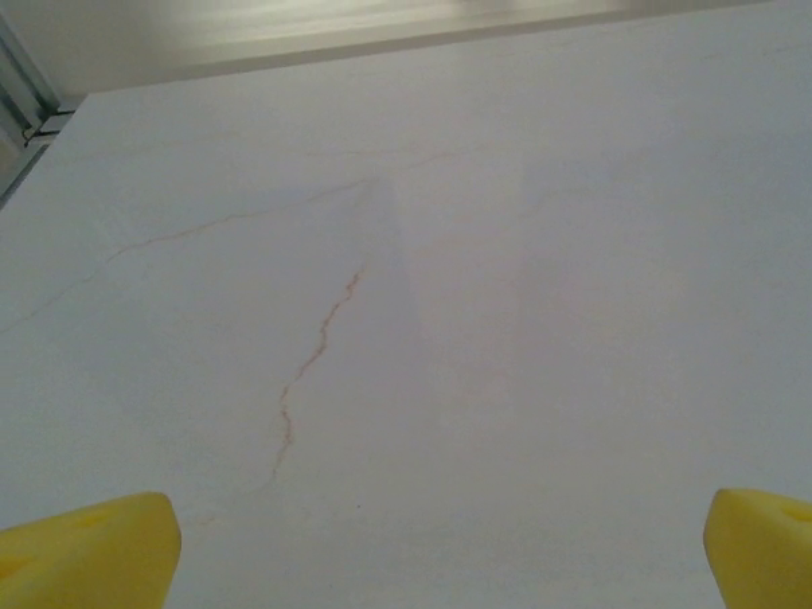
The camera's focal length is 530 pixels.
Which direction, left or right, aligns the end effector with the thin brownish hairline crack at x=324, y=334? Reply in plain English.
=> Left, that's it.
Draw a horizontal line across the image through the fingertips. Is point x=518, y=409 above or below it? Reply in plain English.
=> Point x=518, y=409 appears above the fingertips in the image.
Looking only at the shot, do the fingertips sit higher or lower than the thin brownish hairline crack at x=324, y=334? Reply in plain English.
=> In the shot, the fingertips appear lower than the thin brownish hairline crack at x=324, y=334.
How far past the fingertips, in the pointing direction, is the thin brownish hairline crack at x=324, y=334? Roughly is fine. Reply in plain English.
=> 0.12 m in the pointing direction.
